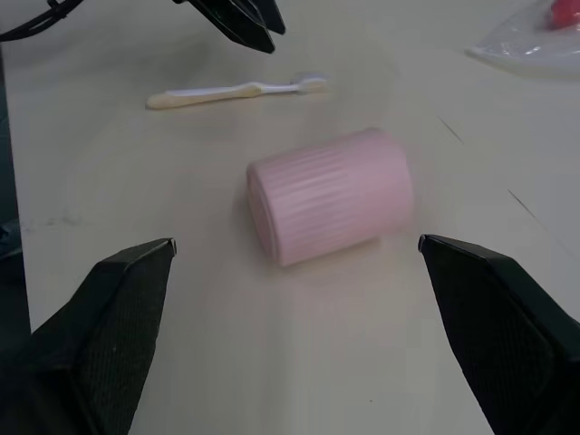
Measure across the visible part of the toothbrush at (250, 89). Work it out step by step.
Actual size ≈ 17.9 cm
Opposite edges: (148, 100), (326, 81)
Size in pixels = √((326 - 148)² + (100 - 81)²) = 179 px
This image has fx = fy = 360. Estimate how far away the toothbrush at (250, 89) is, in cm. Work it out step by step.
Depth = focal length · actual size / size in pixels = 360 · 17.9 / 179 = 36.0 cm
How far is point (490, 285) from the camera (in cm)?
6.9
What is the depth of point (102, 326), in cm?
6.0
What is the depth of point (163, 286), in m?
0.092
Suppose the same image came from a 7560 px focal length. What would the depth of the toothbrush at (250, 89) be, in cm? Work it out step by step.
Depth = focal length · actual size / size in pixels = 7560 · 17.9 / 179 = 756.0 cm
